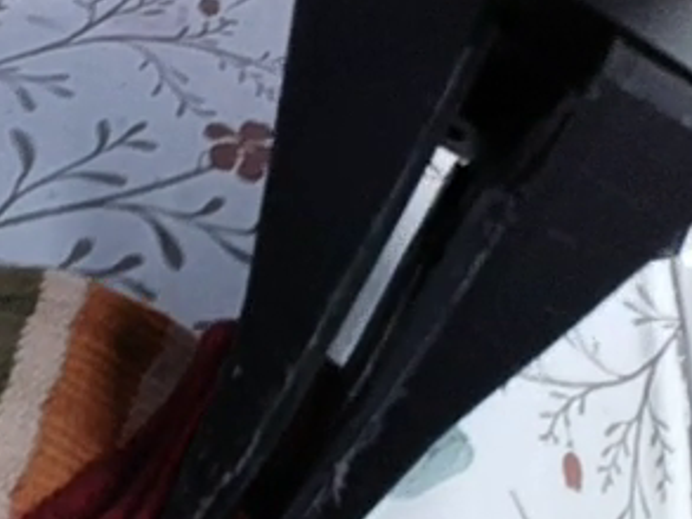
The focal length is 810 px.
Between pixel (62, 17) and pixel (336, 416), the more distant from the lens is pixel (62, 17).
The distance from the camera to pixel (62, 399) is 10.4cm.
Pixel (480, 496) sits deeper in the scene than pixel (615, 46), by 6.5cm.
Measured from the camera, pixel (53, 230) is 13.6cm away.
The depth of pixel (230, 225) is 15.4cm.
